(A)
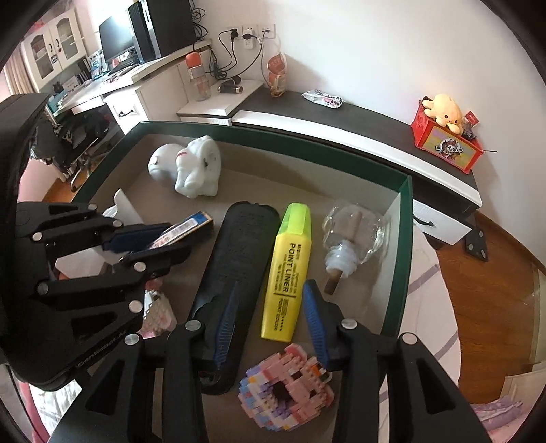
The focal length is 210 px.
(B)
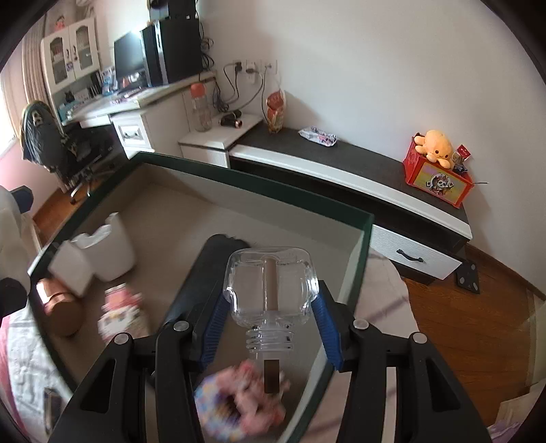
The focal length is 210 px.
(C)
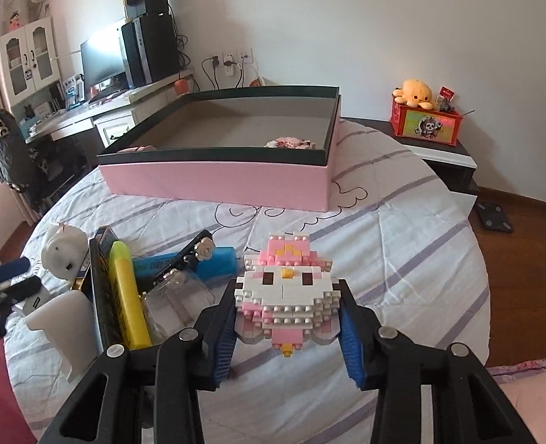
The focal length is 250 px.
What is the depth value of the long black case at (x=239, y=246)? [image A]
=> around 16 cm
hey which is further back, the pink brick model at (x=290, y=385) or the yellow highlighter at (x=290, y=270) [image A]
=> the yellow highlighter
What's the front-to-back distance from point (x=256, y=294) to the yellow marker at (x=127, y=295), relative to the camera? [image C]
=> around 4 cm
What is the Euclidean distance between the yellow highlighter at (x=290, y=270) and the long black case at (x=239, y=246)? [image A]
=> around 4 cm
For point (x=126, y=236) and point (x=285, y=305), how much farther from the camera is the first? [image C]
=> around 14 cm
